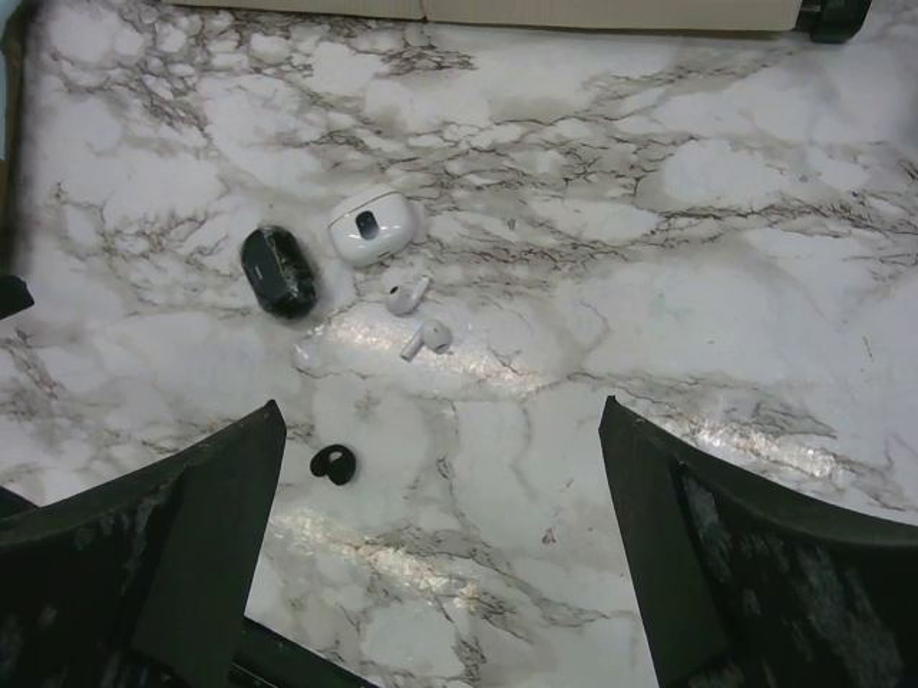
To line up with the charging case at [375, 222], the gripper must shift left.
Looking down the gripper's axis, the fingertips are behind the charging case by 19.7 cm.
